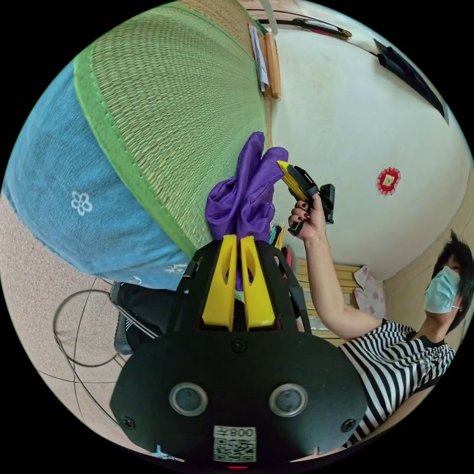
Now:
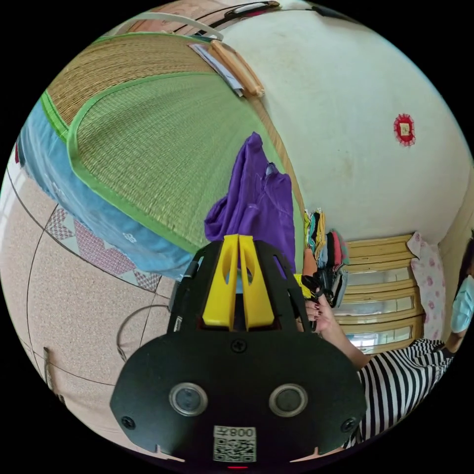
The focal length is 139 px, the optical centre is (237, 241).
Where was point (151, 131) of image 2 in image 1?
[189, 63]
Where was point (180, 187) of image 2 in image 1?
[191, 146]
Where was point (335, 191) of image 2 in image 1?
hidden
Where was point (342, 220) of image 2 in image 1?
[299, 239]
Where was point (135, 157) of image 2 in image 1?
[157, 74]
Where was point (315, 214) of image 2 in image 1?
[277, 227]
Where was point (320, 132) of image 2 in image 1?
[310, 155]
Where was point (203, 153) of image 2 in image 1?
[222, 123]
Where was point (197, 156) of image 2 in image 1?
[216, 122]
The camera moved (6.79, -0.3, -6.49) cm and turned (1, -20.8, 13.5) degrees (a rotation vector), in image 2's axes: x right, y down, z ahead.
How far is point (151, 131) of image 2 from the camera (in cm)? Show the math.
Same point in image 1: (189, 63)
Lens distortion: too large to triangulate
Depth by eye ≈ 15.3 cm
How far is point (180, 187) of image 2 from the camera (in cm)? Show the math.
Same point in image 1: (191, 146)
Lens distortion: too large to triangulate
Depth by eye ≈ 20.4 cm
